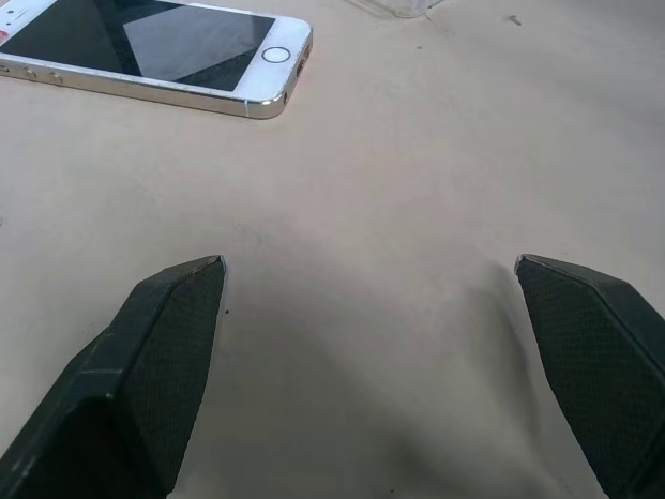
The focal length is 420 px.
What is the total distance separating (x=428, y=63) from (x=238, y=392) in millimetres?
148

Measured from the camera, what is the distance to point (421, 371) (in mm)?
96

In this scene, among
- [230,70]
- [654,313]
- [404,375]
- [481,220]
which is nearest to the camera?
[654,313]

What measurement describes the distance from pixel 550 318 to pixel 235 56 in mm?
135

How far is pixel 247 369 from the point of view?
0.095 meters

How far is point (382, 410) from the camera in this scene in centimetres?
9.1

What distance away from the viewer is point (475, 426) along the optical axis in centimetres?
8.9

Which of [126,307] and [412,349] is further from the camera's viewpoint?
[412,349]

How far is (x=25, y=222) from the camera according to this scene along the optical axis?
4.53 inches

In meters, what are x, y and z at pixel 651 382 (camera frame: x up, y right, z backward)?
(-0.019, 0.046, -0.059)

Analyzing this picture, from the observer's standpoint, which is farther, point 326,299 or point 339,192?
point 339,192

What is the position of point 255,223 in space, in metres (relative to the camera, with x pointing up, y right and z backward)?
(0.007, -0.022, -0.120)

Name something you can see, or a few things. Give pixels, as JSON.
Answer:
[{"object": "white smartphone", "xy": [144, 50]}, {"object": "clear plastic phone case", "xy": [397, 5]}]

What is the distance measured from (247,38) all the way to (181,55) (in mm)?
27

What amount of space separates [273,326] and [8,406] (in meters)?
0.057

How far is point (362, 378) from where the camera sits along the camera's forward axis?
0.095 m

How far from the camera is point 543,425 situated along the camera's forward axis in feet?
0.291

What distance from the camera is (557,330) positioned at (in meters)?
0.088
